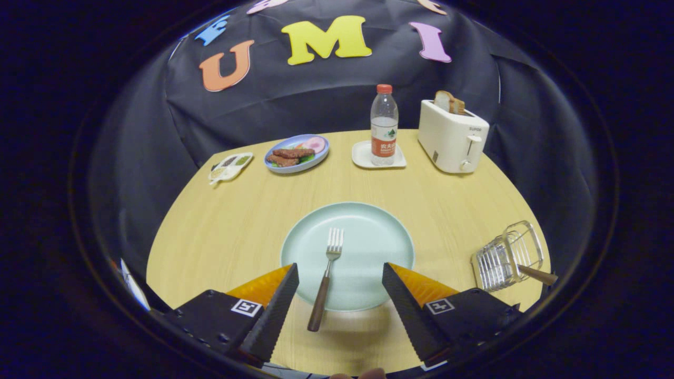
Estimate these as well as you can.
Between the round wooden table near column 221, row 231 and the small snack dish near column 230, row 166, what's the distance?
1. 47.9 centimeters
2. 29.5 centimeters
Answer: 2.
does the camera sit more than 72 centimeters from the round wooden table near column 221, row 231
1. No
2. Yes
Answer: 1.
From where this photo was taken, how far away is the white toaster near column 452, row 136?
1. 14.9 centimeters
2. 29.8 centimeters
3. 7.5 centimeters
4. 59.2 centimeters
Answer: 2.
